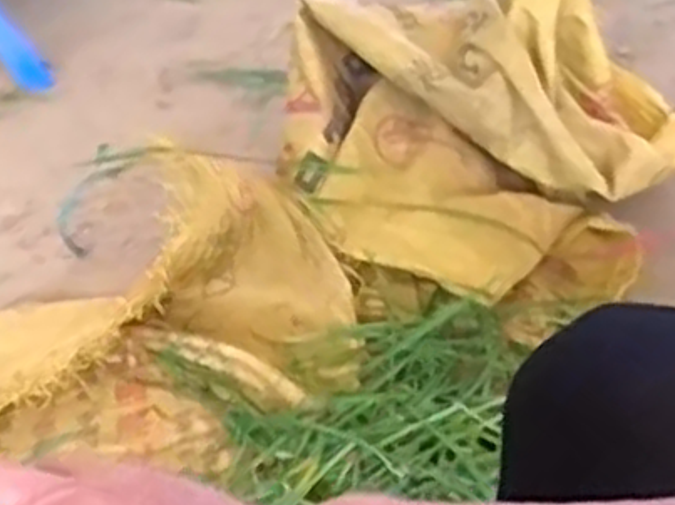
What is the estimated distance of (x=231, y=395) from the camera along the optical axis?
1.119 meters

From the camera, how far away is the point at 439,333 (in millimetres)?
1145

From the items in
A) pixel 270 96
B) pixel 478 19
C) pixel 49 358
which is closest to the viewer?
pixel 49 358

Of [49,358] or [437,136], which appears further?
[437,136]

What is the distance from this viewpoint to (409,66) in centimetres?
121.1

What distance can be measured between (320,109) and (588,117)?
0.950 feet

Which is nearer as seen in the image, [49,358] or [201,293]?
[49,358]

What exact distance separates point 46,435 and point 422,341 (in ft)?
1.254

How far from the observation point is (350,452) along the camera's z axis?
3.294 feet

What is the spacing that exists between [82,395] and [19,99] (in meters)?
0.626

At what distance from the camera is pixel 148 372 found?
1160 mm

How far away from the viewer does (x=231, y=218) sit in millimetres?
1135

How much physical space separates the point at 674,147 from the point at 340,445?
485 millimetres

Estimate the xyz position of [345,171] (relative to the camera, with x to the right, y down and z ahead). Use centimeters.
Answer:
(0.9, -8.8, 120.9)

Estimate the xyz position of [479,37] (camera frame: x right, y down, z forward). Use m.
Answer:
(0.153, -0.231, 1.195)

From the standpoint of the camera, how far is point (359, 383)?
43.71 inches

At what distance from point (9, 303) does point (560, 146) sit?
613 millimetres

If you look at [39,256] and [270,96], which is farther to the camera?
[270,96]

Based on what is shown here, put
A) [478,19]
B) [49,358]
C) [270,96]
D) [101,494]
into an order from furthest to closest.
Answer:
[270,96] → [478,19] → [49,358] → [101,494]

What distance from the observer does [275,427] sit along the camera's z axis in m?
1.079

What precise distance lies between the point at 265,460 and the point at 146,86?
26.97 inches

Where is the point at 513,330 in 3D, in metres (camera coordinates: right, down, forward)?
(0.178, 0.078, 1.158)

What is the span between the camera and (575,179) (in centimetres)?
119.4
